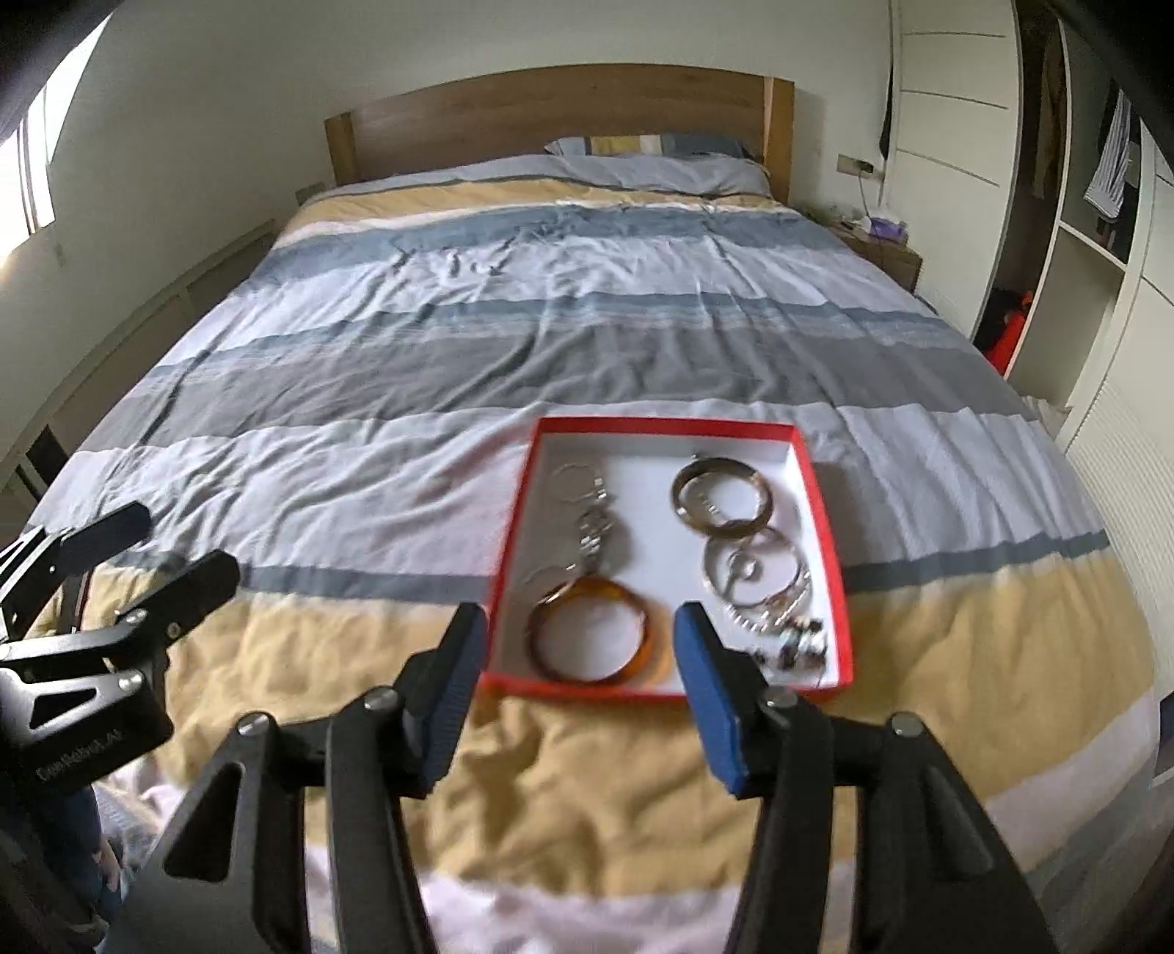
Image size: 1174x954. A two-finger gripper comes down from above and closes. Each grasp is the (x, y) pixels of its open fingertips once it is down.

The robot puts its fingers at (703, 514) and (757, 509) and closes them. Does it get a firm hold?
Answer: No

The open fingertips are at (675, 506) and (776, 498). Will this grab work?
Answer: Yes

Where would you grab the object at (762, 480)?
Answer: [[664, 481], [779, 514]]

